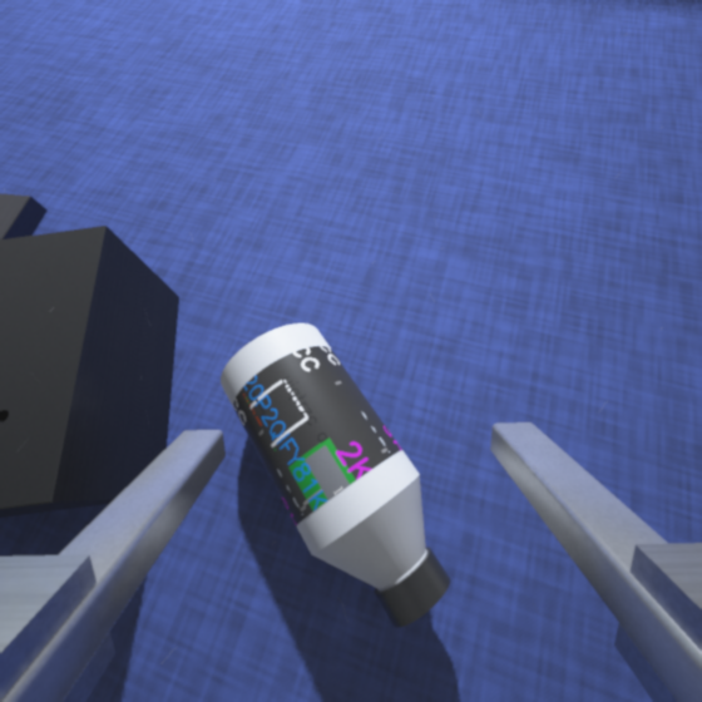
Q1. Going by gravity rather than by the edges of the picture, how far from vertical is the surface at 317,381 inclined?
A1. Roughly 63 deg.

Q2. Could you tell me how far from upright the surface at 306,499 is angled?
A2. Roughly 55 deg.

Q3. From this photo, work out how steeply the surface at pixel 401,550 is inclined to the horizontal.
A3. Roughly 35 deg.

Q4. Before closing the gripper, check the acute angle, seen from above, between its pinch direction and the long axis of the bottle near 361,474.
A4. Roughly 57 deg.

